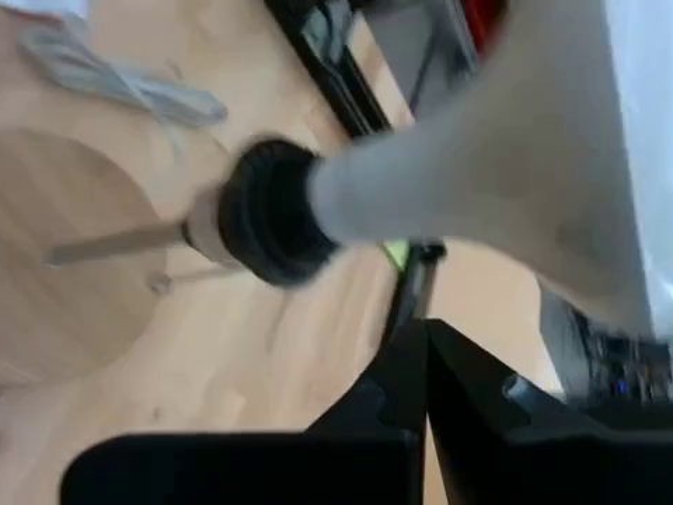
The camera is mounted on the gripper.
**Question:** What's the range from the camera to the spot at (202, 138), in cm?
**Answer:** 39cm

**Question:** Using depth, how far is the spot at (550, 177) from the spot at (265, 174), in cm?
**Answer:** 11cm

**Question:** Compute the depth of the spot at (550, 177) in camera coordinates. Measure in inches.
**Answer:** 4in

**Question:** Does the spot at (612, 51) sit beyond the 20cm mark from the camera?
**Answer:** no

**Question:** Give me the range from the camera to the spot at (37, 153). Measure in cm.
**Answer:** 26cm

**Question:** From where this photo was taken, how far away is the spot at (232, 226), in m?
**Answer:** 0.18m

